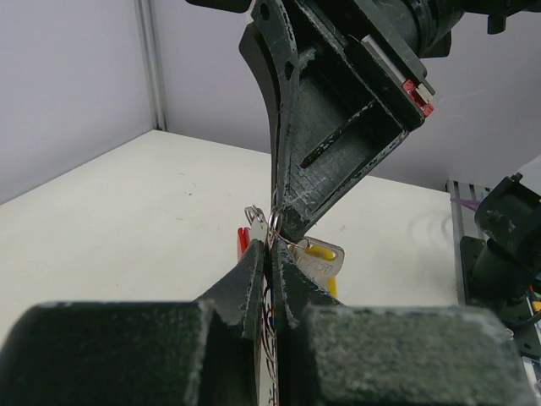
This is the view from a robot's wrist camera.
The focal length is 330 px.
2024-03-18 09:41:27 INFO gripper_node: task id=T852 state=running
How far into the scene is the spot at pixel x=323, y=257, counting from the camera? No need to be exact.
17 centimeters
Pixel x=292, y=205 or pixel x=426, y=189: which one is nearer the camera?
pixel x=292, y=205
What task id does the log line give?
The task id is T852.
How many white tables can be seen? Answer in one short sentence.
There is one white table.
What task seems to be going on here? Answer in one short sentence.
A gripper seems to be holding or handing over a small bunch of metal and coloured items above a table.
Depth estimate for pixel x=128, y=101, please. No need to be exact.
78 centimeters
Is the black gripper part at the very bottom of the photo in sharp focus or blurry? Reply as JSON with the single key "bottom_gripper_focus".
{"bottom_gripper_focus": "blurry"}
